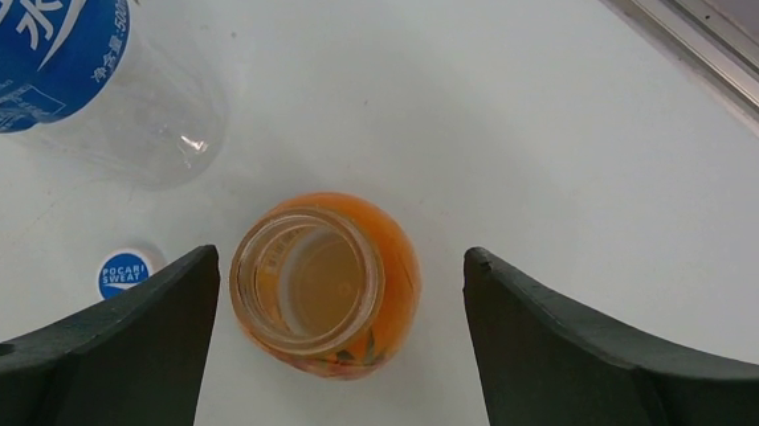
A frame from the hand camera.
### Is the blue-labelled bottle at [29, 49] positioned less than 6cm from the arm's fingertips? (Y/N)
N

